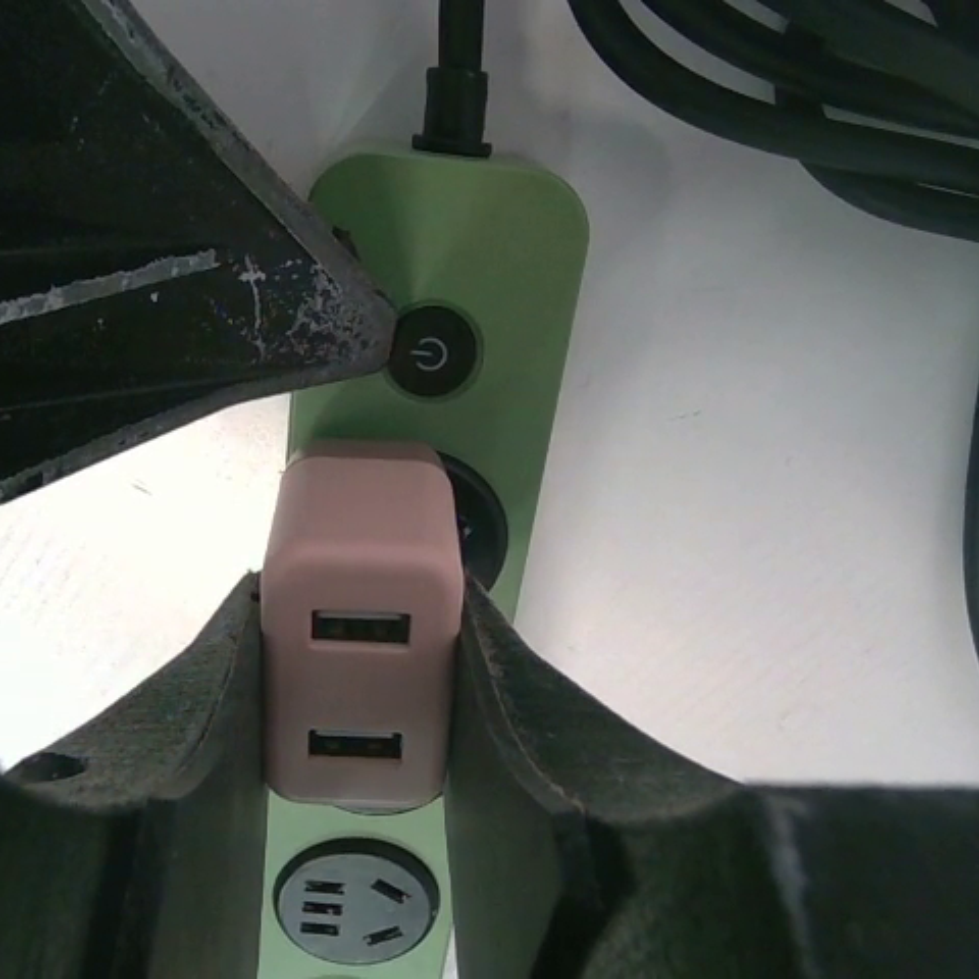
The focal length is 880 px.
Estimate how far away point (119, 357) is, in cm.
10.7
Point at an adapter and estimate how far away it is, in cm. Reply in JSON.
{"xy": [359, 572], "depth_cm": 11.4}
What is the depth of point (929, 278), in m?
0.16
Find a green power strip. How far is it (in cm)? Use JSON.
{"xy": [468, 229], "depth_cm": 13.0}
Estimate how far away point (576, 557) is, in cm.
18.6
